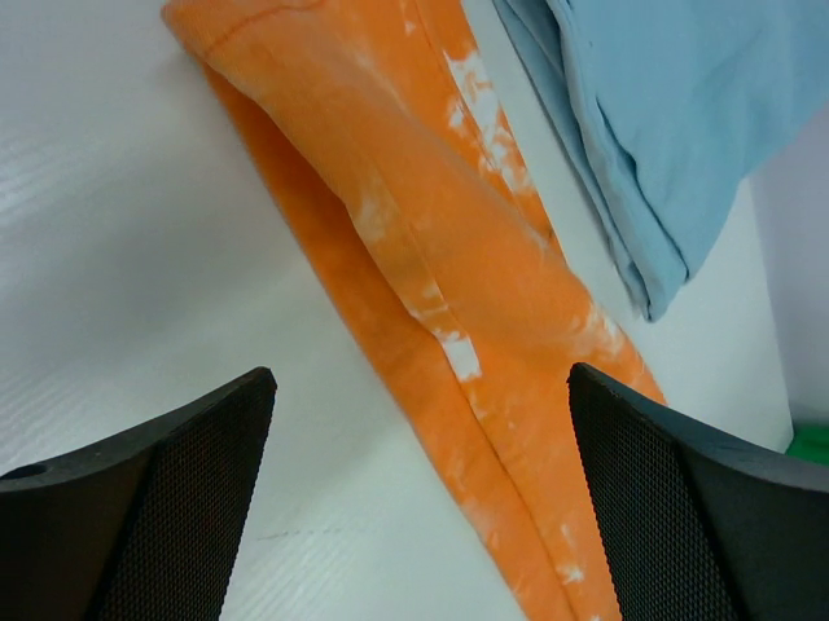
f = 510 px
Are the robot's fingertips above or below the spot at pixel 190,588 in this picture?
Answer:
The robot's fingertips appear above the spot at pixel 190,588 in the picture.
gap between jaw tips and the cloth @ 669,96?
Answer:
The gap is 31.9 centimetres.
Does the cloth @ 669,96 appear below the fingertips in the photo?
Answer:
No.
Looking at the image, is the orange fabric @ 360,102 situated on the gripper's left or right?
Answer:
For the orange fabric, it's left.
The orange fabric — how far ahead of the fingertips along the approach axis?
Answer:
9.5 centimetres more.
